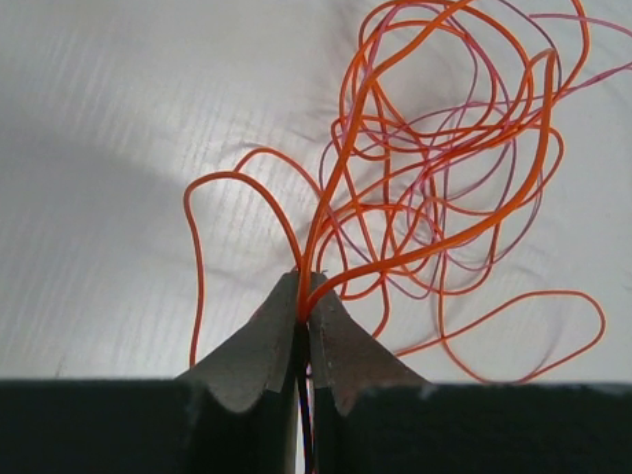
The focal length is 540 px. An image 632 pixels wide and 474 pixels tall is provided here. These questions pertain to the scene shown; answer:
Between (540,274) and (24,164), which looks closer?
(24,164)

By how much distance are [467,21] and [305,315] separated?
7.49 inches

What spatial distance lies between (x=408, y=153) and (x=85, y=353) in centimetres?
16.3

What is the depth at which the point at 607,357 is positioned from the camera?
329mm

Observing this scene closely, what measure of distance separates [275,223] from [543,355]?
181 millimetres

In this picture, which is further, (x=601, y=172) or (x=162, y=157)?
(x=601, y=172)

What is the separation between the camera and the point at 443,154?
0.836ft

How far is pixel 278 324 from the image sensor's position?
102 millimetres

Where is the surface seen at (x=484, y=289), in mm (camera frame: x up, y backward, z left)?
(-27, -283, -88)

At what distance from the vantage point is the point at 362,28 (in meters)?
0.23

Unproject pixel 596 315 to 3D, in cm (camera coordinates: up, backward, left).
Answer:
(-4.6, -31.7, -16.5)

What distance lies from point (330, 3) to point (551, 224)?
16.6 centimetres

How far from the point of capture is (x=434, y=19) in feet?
0.75

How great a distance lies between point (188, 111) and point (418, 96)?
0.10 meters

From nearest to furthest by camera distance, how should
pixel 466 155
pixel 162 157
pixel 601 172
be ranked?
pixel 162 157
pixel 466 155
pixel 601 172

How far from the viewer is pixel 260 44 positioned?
213mm

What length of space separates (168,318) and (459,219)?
0.14 m

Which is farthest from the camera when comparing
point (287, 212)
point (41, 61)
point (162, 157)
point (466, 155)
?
point (466, 155)

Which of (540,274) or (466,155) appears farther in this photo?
(540,274)

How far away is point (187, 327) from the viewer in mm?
229

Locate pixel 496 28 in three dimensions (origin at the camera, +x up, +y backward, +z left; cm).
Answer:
(9.8, -24.9, -8.4)

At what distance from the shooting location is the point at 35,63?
0.19 meters

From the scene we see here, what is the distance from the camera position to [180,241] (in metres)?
0.22
